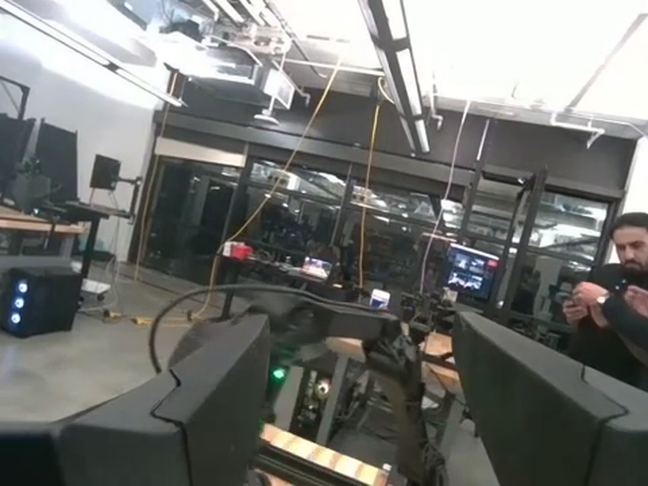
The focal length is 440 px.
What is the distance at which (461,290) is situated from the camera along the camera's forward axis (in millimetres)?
3123

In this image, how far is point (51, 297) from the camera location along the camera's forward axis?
3.232 metres

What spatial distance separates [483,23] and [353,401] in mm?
2842

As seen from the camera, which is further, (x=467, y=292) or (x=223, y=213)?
(x=223, y=213)

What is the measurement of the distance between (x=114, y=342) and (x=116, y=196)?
1.649 m

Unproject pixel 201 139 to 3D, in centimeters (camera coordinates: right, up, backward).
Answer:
(-150.5, 127.2, -540.7)

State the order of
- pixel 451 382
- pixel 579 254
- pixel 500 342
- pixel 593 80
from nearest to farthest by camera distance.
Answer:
pixel 500 342 → pixel 451 382 → pixel 593 80 → pixel 579 254

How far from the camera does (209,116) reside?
5.426 metres

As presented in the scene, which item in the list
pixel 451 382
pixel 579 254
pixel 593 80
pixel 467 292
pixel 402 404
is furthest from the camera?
pixel 579 254

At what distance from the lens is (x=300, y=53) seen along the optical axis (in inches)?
175.28

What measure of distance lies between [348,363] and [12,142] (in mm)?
3523

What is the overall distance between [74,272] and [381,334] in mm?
3491

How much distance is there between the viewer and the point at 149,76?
5.067 meters

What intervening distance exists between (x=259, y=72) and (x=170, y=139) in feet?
5.450

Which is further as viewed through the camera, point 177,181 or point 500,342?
point 177,181

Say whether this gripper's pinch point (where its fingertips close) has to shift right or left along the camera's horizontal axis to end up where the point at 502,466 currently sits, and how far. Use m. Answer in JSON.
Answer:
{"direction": "right", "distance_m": 0.023}

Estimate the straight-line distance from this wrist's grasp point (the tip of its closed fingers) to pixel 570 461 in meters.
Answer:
0.054

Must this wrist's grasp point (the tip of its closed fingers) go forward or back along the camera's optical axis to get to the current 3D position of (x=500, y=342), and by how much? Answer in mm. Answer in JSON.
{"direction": "back", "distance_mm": 24}

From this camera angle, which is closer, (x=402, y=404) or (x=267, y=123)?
(x=402, y=404)

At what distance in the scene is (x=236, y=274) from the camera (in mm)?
4644

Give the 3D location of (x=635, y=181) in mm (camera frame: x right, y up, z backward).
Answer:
(3001, 592, -4157)

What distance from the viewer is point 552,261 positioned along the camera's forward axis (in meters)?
4.482

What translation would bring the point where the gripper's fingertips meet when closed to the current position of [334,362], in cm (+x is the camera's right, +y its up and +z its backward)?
(5.1, -70.7, -254.2)

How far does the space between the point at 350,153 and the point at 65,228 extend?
295.8cm

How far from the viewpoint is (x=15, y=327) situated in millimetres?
3091

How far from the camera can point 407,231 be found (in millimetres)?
4764

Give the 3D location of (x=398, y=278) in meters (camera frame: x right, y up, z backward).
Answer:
(0.808, -0.386, -4.710)
